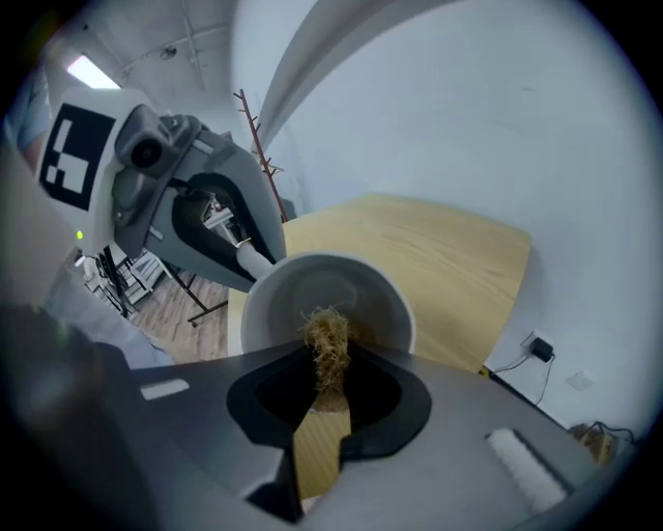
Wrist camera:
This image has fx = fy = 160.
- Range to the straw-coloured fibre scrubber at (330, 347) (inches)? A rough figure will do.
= 3
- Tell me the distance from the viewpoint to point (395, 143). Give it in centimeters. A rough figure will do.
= 44
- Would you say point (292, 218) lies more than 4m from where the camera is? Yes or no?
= No
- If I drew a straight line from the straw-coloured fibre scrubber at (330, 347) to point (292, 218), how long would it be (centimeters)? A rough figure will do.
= 233
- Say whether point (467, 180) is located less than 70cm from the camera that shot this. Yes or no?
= Yes
